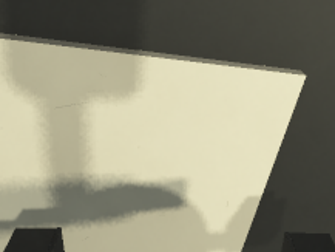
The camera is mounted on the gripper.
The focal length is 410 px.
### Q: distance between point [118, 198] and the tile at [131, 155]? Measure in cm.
The straight-line distance between point [118, 198] and the tile at [131, 155] is 2.1 cm.

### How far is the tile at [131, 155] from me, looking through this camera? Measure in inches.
Along the camera's viewing axis, the tile at [131, 155] is 6.0 in out.

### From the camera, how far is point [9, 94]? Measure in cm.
Looking through the camera, point [9, 94] is about 13.3 cm away.

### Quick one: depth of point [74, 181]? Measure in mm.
Measured from the camera, point [74, 181] is 154 mm away.

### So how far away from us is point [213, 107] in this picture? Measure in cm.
In this image, the depth of point [213, 107] is roughly 14.8 cm.

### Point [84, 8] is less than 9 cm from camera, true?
no

